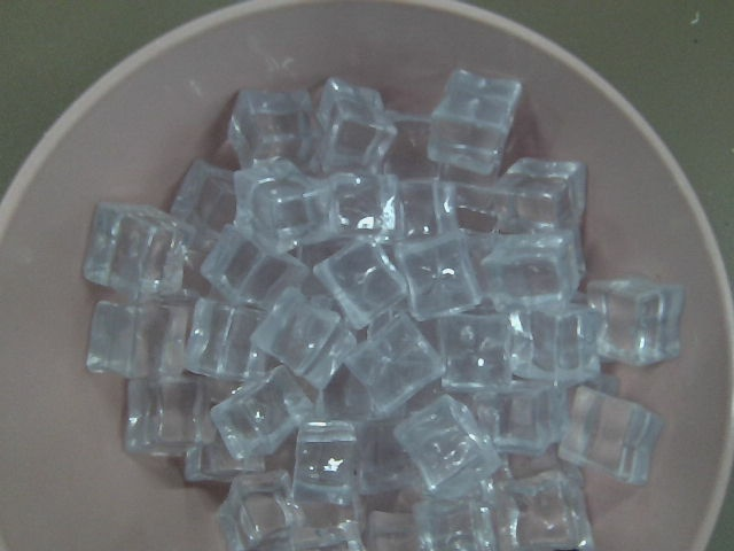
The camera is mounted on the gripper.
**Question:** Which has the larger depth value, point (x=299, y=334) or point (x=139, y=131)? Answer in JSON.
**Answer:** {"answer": "point (x=299, y=334)"}

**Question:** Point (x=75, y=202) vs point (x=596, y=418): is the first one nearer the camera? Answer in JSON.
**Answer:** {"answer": true}

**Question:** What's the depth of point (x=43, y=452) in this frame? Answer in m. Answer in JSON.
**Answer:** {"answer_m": 0.141}

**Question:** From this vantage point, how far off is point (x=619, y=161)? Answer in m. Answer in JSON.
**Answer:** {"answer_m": 0.161}

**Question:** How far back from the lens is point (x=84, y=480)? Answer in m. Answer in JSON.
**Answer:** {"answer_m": 0.155}

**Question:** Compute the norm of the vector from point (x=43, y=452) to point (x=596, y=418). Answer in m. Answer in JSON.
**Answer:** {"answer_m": 0.161}

